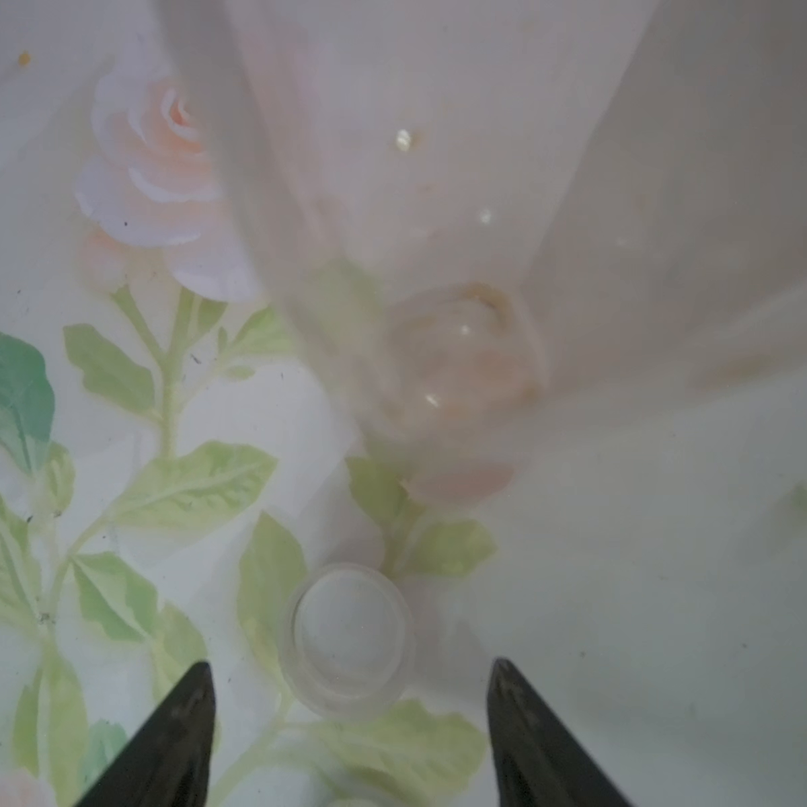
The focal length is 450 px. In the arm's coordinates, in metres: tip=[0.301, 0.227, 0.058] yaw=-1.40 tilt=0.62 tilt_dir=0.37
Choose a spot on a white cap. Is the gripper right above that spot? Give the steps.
White cap: pixel (350, 639)
Spot straight below the gripper: (373, 616)
Gap right in the image ≈ -0.007 m
Gap up in the image ≈ -0.007 m
Image right, in the arm's axes = (cos(yaw), sin(yaw)) = (cos(-1.40), sin(-1.40)) = (0.170, -0.985)
Image up, in the arm's axes = (-sin(yaw), cos(yaw)) = (0.985, 0.170)
Move = gap right * image right + gap up * image up = -0.007 * (0.170, -0.985) + (-0.007) * (0.985, 0.170) = (-0.008, 0.006) m
Target = tip + move = (0.301, 0.227) + (-0.008, 0.006) = (0.293, 0.233) m
Length of the move = sqrt((-0.008)^2 + 0.006^2) = 0.010 m
Lined up (within 0.02 m)? 0.010 < 0.02, so yes
